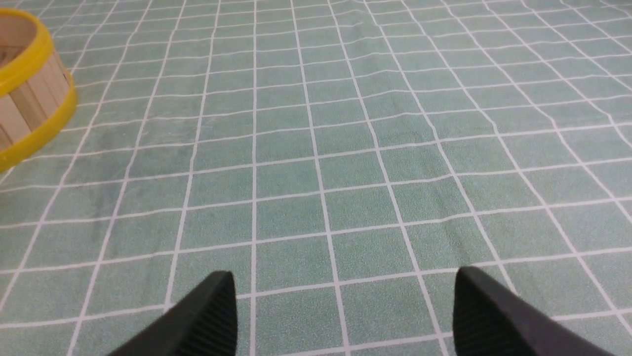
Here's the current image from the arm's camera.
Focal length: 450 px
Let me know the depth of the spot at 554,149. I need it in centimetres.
33.6
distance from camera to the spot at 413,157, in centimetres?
33.9
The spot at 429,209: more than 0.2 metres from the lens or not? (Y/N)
Y.
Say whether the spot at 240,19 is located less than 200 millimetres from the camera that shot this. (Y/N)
N.
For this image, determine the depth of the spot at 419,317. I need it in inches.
9.4
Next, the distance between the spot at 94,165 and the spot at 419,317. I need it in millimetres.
274
